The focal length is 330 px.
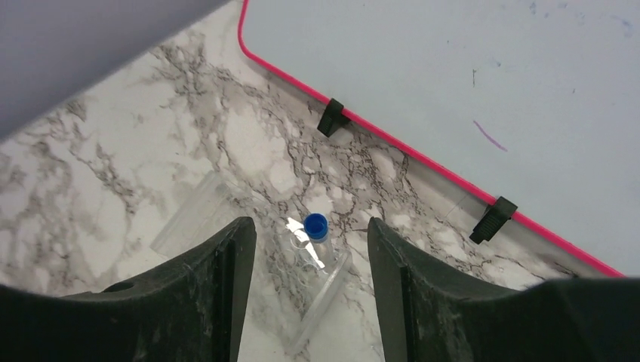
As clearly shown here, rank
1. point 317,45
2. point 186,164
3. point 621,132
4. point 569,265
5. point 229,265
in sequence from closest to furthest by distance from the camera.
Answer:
point 229,265, point 621,132, point 569,265, point 317,45, point 186,164

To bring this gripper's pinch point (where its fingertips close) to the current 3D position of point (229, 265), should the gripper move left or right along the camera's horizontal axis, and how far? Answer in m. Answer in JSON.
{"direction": "left", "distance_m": 0.025}

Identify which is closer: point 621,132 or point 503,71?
point 621,132

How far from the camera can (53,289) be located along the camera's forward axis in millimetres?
276

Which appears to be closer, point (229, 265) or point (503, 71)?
point (229, 265)

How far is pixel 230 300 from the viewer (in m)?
0.108

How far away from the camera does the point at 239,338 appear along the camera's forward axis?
0.120m

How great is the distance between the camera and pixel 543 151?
0.677 ft

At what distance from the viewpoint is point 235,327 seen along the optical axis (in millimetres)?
114

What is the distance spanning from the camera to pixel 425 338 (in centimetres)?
6.4

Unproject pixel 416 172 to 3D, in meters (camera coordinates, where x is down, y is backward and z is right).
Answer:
(-0.009, -0.281, 0.081)

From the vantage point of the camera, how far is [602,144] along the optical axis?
0.189 meters

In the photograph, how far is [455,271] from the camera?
0.085 meters

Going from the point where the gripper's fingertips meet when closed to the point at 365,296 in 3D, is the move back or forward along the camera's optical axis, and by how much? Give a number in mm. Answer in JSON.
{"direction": "forward", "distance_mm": 94}

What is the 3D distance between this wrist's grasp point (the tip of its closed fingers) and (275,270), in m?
0.125

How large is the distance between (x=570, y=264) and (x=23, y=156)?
0.518 meters

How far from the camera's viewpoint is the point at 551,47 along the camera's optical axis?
194mm

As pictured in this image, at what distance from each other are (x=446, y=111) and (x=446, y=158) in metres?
0.034

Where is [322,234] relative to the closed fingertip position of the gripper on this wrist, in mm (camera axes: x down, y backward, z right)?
(9, -30, 6)

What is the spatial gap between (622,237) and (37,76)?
561 mm

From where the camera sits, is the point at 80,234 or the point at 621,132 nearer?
the point at 621,132

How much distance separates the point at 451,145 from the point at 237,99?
0.218 m

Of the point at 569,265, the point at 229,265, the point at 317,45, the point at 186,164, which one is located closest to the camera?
the point at 229,265

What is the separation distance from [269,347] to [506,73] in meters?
0.248

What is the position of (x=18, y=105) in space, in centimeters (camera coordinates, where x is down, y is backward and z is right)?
(-9.1, -38.2, -35.8)

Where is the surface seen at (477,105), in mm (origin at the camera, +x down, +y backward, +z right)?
(-53, -223, 107)

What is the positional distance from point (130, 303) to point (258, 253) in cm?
21.8
